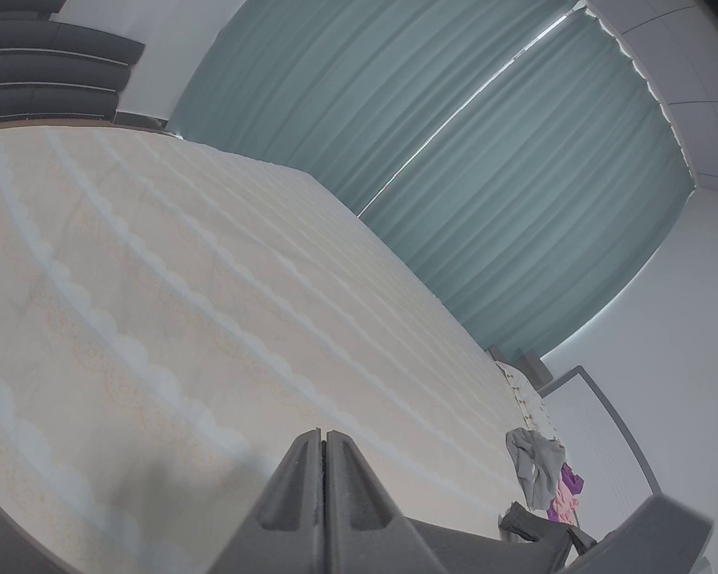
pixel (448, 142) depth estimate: 1.25 metres.
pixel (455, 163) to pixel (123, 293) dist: 1.54 metres.
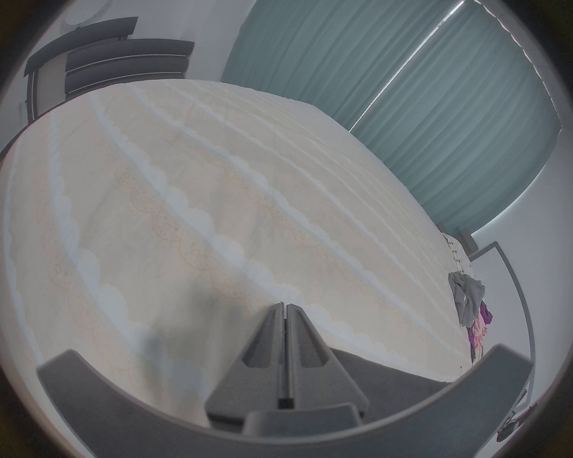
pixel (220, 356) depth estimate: 0.07 metres.
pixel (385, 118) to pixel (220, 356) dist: 1.54 metres.
